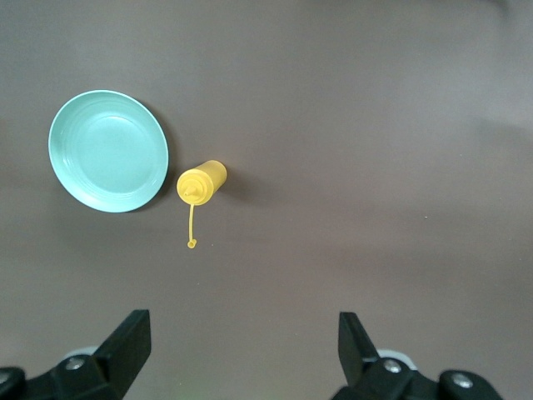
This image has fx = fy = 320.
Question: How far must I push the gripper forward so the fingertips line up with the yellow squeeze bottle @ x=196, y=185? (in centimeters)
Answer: 24.9 cm

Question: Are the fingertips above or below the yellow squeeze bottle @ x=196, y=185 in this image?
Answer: below

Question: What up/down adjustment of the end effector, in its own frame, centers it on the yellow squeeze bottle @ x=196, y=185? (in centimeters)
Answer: up: 5.1 cm

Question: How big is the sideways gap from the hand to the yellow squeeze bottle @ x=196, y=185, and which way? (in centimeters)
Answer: left: 7.7 cm

